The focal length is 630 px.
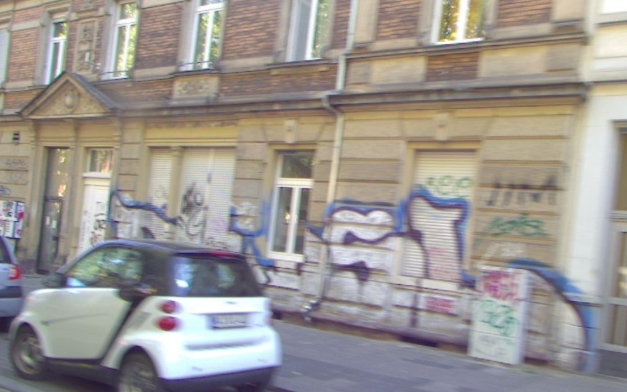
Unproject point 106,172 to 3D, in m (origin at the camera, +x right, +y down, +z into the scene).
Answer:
(-5.77, -0.55, 19.02)

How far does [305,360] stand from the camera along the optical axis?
28.6 ft

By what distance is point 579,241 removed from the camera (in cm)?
920

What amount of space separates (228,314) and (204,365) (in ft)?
1.73

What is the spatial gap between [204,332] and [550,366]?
579 centimetres

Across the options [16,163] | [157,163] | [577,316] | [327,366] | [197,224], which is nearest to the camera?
[327,366]

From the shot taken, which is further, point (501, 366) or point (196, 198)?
point (196, 198)

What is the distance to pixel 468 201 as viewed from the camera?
10.8 metres

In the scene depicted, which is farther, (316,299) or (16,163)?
(16,163)

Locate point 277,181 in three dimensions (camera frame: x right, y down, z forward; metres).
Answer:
(-0.75, -0.28, 14.03)

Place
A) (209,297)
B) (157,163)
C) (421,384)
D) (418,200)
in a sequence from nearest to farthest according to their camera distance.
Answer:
(209,297)
(421,384)
(418,200)
(157,163)

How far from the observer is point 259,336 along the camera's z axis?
647 centimetres

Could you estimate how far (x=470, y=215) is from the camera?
10615 millimetres

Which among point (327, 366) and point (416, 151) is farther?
point (416, 151)

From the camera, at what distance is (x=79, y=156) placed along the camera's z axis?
18.5m

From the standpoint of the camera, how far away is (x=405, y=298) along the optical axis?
36.3 feet

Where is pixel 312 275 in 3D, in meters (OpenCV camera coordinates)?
(-0.01, 1.53, 12.59)

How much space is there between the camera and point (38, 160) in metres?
19.8

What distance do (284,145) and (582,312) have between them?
23.6 feet

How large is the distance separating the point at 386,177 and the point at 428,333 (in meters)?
2.90

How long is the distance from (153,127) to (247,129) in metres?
3.42

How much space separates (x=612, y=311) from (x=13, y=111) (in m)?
18.4

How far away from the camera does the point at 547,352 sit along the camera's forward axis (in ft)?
30.2
